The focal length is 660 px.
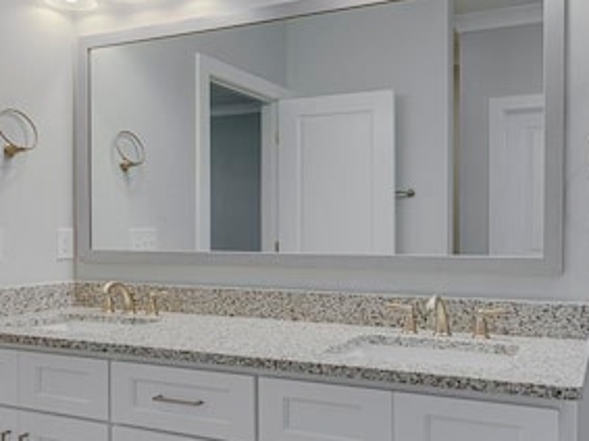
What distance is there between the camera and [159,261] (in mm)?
2397

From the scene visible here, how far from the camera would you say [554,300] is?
69.8 inches

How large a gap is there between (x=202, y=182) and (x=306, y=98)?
486 mm

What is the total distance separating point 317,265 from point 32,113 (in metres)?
1.17

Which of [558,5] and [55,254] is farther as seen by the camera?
[55,254]

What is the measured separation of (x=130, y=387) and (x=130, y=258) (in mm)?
825

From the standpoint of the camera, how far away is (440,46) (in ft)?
6.36

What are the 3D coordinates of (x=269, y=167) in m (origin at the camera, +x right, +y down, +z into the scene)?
(-0.08, -0.17, 2.21)

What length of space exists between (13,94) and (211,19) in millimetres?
733

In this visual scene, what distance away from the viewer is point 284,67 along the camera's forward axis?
217cm

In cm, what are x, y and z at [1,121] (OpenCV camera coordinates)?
(-99, -33, 229)

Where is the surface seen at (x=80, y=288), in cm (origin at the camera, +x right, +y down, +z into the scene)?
(-81, 26, 253)

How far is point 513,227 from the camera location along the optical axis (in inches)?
72.0

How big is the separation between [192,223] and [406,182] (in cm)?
80

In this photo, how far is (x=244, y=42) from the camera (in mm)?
2253

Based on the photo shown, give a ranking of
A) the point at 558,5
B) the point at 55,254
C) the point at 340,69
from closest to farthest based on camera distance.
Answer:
the point at 558,5 → the point at 340,69 → the point at 55,254

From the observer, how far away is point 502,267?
1825 mm

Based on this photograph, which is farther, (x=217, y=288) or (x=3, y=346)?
(x=217, y=288)

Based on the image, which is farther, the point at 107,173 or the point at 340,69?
the point at 107,173

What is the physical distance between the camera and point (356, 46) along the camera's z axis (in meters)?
2.06

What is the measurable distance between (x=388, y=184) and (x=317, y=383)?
30.1 inches

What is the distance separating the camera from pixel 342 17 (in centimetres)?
208

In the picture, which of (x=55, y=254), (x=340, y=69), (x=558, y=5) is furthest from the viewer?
(x=55, y=254)
